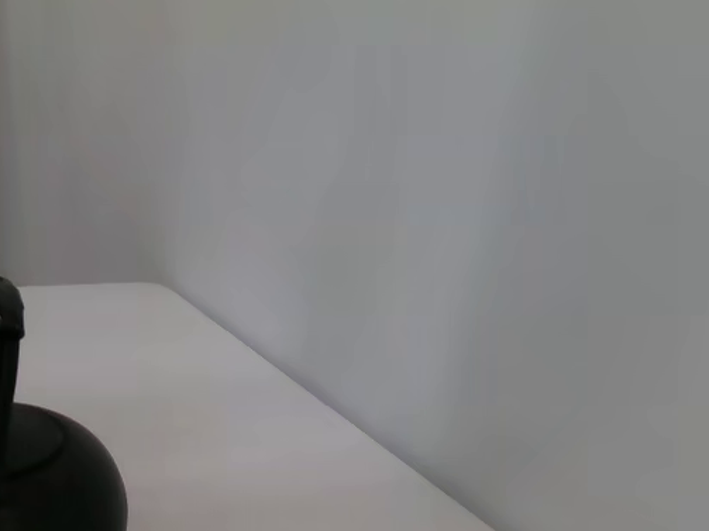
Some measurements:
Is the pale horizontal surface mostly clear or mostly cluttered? Mostly clear
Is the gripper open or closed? It cannot be determined from this view
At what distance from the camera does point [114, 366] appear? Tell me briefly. From the lens, point [114, 366] is about 65.0 cm away.
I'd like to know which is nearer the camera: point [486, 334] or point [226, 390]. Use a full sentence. Of point [486, 334] and point [226, 390], the camera is closer to point [486, 334].
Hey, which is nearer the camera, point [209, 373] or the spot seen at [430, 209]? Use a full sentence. Weighing point [209, 373] against the spot seen at [430, 209] for camera distance, the nearer is the spot seen at [430, 209].
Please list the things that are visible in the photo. A rounded black object at the left edge, a pale flat surface and plain pale walls are visible.
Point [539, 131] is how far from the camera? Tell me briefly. Point [539, 131] appears at a camera distance of 45.8 cm.
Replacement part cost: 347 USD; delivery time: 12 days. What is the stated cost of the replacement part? The stated cost of the replacement part is 347 USD.
